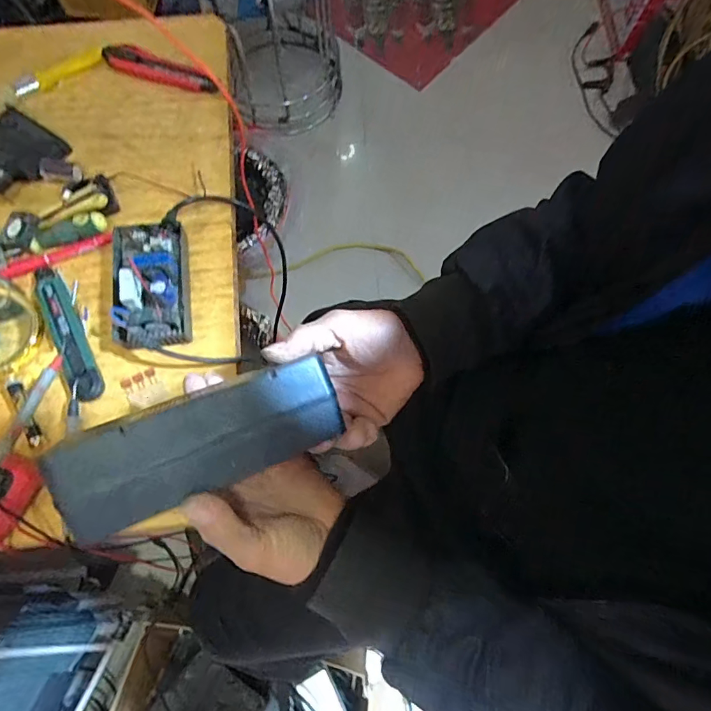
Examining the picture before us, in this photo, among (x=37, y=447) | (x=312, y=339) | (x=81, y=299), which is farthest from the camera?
(x=81, y=299)

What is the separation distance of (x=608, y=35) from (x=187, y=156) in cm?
136.4

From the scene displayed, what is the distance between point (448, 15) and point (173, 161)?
4.128ft

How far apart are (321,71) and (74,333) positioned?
3.384 ft

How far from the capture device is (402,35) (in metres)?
1.330

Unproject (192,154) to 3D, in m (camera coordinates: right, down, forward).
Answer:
(-0.191, -0.233, 0.551)

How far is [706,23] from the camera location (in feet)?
3.479

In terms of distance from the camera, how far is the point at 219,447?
261 millimetres

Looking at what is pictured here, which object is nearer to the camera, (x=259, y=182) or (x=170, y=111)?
(x=170, y=111)

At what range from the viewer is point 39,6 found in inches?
44.91

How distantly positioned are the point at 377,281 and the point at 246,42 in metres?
0.594

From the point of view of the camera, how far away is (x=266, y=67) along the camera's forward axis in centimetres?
111.8

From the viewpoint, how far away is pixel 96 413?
442 mm

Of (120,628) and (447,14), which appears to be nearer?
(120,628)

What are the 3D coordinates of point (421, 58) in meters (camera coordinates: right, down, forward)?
(0.193, -0.846, 1.350)

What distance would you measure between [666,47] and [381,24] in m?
0.745

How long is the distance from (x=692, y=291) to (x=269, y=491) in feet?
0.981

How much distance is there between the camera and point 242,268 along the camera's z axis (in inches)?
43.25

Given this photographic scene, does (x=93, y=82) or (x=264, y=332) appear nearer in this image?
(x=93, y=82)

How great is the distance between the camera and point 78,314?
480 mm

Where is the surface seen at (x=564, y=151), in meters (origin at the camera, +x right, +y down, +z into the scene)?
(0.566, -0.544, 1.230)

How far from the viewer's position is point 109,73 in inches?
23.49

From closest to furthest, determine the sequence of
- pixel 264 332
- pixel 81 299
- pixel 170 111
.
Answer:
pixel 81 299 < pixel 170 111 < pixel 264 332
